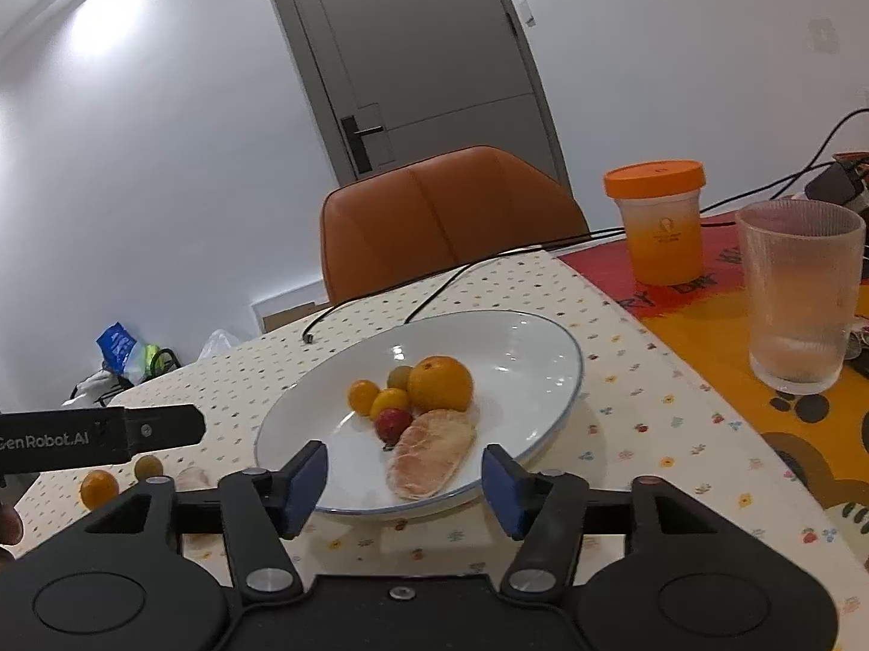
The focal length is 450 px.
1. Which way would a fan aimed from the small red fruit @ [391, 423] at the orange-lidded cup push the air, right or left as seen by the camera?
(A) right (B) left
A
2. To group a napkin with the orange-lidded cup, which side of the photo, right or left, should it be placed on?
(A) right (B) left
A
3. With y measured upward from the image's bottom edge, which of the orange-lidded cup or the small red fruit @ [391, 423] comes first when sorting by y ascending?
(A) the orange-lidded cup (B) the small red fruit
B
